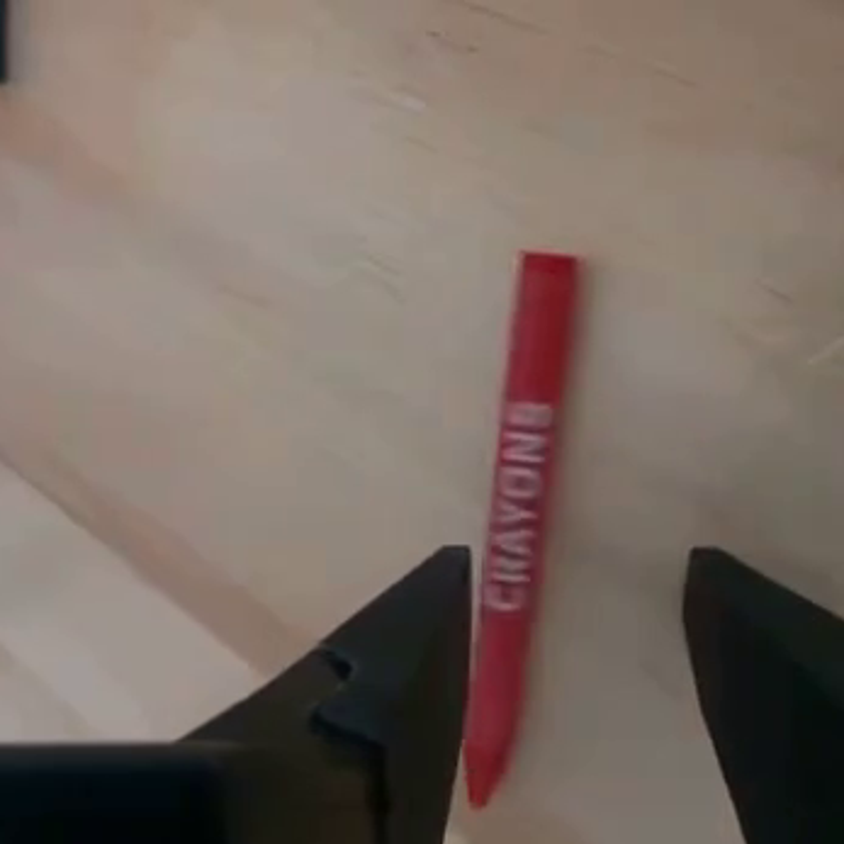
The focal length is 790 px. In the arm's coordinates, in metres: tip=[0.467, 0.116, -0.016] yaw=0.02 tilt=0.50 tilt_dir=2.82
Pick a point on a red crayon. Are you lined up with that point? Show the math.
Red crayon: at (519, 521)
Spot straight below the gripper: (592, 578)
Gap right in the picture ≈ -0.003 m
Gap up in the picture ≈ 0.012 m
Picture right, in the arm's axes = (cos(yaw), sin(yaw)) = (cos(0.02), sin(0.02)) = (1.000, 0.020)
Picture up, in the arm's axes = (-sin(yaw), cos(yaw)) = (-0.020, 1.000)
Move = gap right × picture right + gap up × picture up = -0.003 × (1.000, 0.020) + 0.012 × (-0.020, 1.000) = (-0.003, 0.012) m
New position = tip + move = (0.467, 0.116) + (-0.003, 0.012) = (0.464, 0.128) m
Distance to move = √((-0.003)² + 0.012²) = 0.012 m
Lined up (within 0.02 m)? 0.012 < 0.02, so yes
